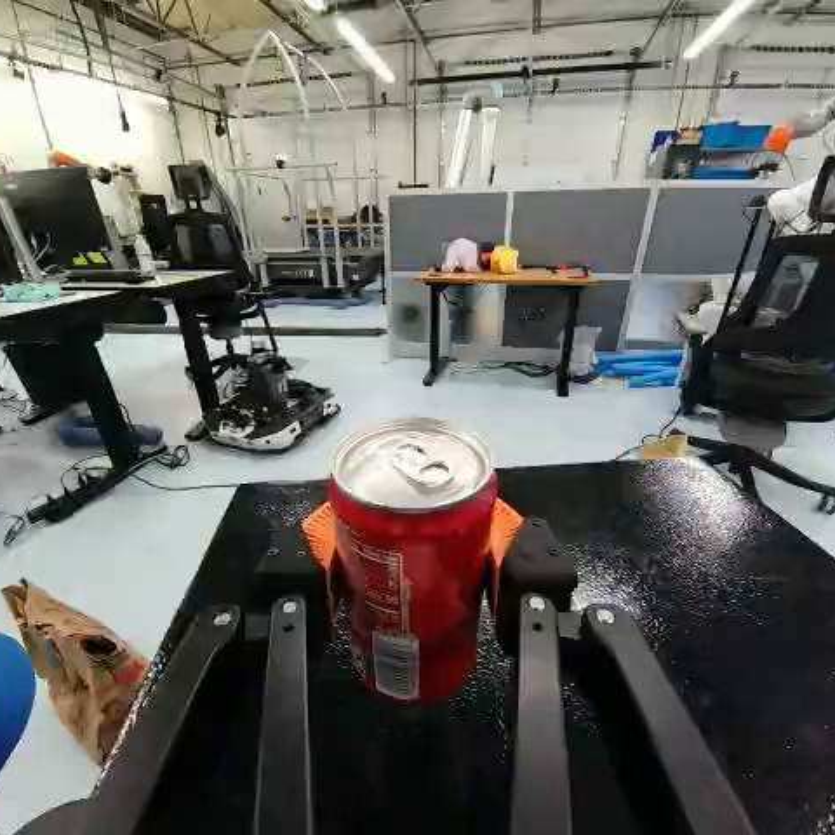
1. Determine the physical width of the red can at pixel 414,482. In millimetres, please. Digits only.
51
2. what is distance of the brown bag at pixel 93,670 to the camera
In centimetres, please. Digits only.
76.9
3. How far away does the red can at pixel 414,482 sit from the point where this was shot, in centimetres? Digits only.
13.3
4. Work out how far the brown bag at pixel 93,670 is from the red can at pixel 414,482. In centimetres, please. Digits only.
96.9
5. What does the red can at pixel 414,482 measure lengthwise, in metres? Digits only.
0.113
